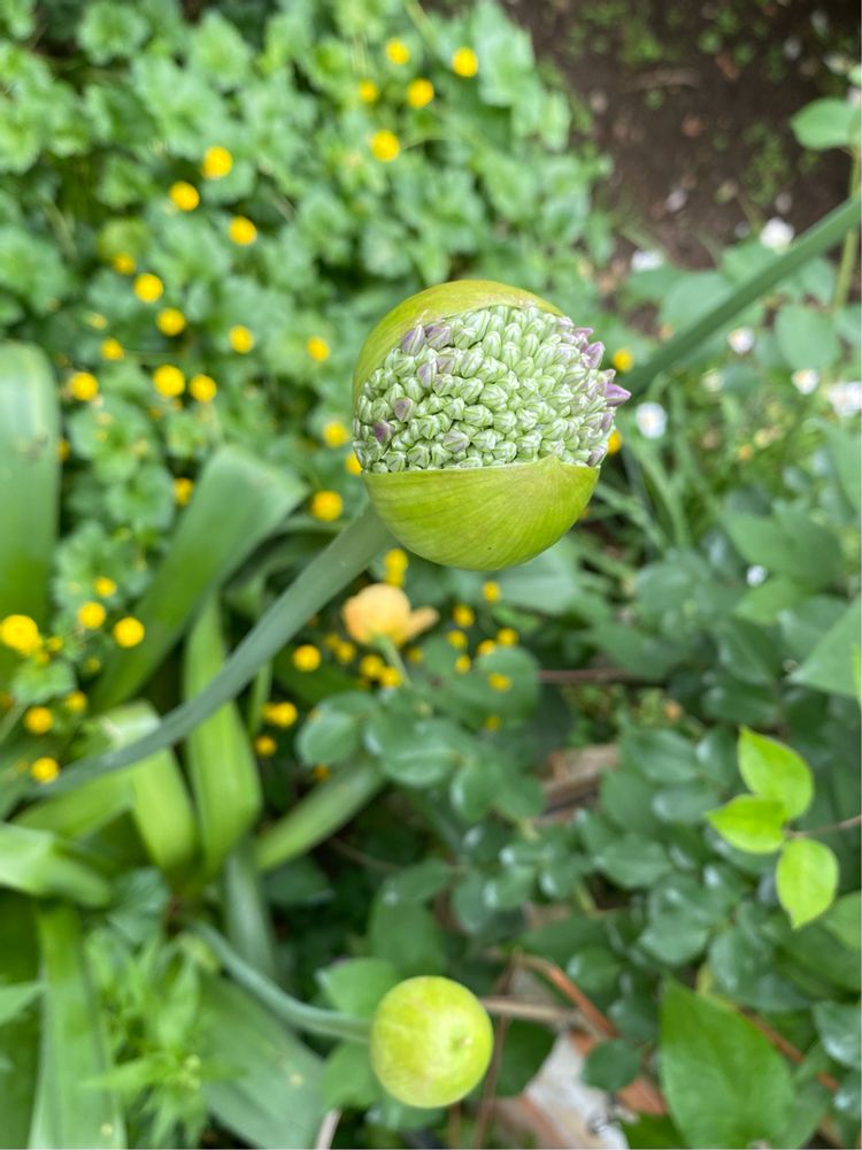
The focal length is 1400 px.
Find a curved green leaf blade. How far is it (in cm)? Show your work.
Location: (217, 750)
Edge pixels: (204, 605), (220, 865)
Size in the image = sqrt((220 - 204)^2 + (865 - 605)^2) = 260 px
Real size ≈ 12.2 cm
Distance = focal length * real size / size in the image = 1400 * 12.2 / 260 = 65.7 cm
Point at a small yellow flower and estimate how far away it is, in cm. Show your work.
Location: (385, 615)
Edge pixels: (343, 612), (436, 620)
Size in the image = sqrt((436 - 343)^2 + (620 - 612)^2) = 93 px
Real size ≈ 4.1 cm
Distance = focal length * real size / size in the image = 1400 * 4.1 / 93 = 61.7 cm
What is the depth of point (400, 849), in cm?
75.8
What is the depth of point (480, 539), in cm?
36.6
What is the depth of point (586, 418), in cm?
37.2
